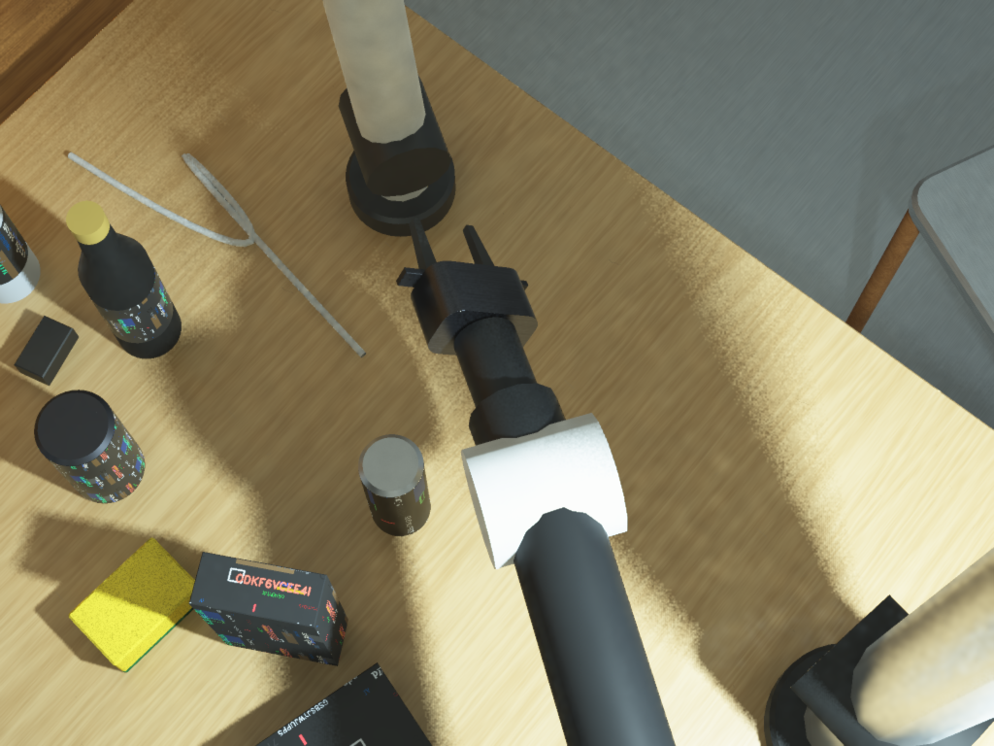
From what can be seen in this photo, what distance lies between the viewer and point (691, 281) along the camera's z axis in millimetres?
1429

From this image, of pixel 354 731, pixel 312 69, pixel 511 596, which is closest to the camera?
pixel 354 731

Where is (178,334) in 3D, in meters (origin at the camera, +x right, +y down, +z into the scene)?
(-0.293, -0.035, 1.405)

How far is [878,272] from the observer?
2.137 meters

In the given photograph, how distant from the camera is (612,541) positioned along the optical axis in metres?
1.342

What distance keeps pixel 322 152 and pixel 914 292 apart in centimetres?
123.7

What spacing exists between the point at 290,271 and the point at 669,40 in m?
1.312

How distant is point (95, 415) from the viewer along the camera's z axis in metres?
1.256

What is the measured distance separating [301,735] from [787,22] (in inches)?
68.11

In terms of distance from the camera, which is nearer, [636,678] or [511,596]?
[636,678]

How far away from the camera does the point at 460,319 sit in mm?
1128

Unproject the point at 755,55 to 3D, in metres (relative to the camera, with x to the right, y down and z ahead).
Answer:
(0.431, -0.528, 2.548)

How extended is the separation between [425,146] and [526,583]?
44.9 centimetres

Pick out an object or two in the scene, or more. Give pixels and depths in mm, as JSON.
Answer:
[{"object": "box", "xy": [270, 608], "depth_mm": 1148}, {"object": "sponge", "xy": [136, 605], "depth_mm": 1284}]

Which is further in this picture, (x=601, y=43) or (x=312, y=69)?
(x=601, y=43)

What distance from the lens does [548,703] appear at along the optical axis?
1.294 metres

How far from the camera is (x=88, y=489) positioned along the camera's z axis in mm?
1309

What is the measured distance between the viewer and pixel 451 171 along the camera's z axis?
1.432 meters
